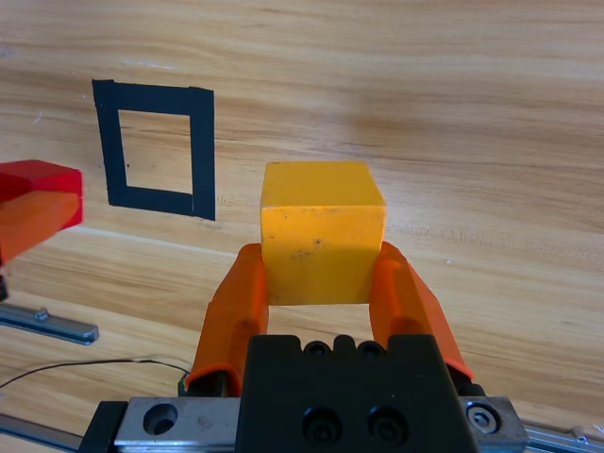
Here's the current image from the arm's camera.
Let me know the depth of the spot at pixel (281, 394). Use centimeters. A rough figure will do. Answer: The camera is 7 centimeters from the spot at pixel (281, 394).
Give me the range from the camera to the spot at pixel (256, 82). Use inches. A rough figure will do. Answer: Roughly 10 inches from the viewpoint.
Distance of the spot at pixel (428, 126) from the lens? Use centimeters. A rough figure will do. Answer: I'd estimate 24 centimeters.
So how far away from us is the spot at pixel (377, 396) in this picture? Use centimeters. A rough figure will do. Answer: It's 7 centimeters away.
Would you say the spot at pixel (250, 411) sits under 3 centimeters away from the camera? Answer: No.
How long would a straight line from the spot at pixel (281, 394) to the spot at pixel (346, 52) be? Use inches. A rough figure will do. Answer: The distance is about 9 inches.
